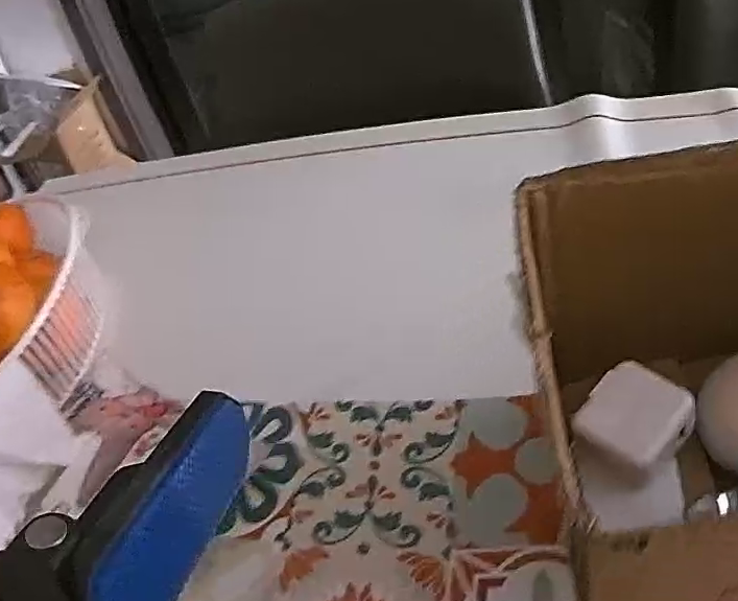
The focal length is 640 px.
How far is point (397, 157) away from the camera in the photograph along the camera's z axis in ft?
1.786

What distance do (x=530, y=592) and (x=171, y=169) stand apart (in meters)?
0.534

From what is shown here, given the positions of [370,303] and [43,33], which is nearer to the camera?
[370,303]

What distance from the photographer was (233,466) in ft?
0.382

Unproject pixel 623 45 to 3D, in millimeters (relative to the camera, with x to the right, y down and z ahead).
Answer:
(643, -655, 1465)

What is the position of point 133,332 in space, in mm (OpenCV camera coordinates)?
(-190, 30, 491)

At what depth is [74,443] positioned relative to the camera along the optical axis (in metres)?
0.322

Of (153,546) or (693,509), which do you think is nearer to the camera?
(153,546)

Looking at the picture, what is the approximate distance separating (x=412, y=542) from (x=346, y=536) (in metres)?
0.037

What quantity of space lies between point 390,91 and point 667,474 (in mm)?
458

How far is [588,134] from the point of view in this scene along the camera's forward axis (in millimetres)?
491

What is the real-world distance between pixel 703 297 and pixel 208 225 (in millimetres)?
418

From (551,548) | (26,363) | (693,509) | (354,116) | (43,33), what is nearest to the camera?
(693,509)

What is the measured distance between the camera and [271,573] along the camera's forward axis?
1.075 feet

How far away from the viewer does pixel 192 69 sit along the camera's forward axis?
1644 millimetres

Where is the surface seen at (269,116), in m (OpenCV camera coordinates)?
(-0.109, -0.188, 0.652)

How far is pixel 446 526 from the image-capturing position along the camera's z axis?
31.8 centimetres

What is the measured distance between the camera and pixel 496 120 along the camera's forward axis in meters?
0.539

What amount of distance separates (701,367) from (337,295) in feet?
0.813

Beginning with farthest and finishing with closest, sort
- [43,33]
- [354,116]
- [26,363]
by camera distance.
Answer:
1. [43,33]
2. [354,116]
3. [26,363]

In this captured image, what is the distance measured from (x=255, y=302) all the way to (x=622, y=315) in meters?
0.275

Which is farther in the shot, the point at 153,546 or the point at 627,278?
the point at 627,278

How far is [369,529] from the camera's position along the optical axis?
33.0cm
